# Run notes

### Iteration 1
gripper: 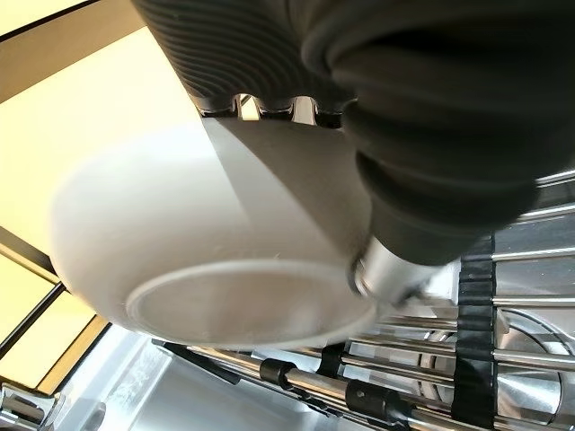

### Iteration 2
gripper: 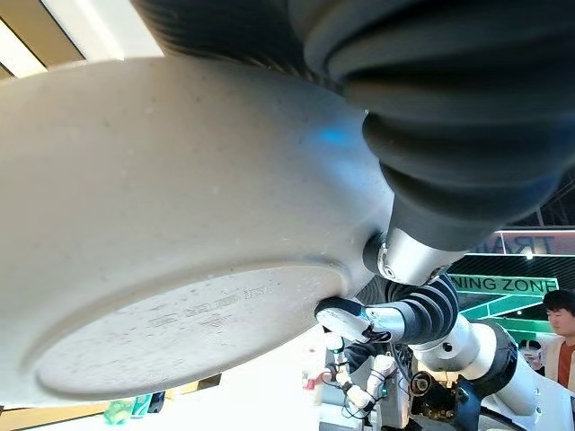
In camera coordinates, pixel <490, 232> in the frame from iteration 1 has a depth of 6.4 cm.
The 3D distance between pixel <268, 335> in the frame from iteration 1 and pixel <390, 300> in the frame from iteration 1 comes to 6.8 cm.
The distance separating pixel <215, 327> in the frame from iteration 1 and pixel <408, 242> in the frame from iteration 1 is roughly 10.1 cm.
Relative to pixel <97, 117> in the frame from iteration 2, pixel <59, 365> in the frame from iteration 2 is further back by 6.0 cm.
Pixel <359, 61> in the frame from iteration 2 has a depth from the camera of 5.4 cm.
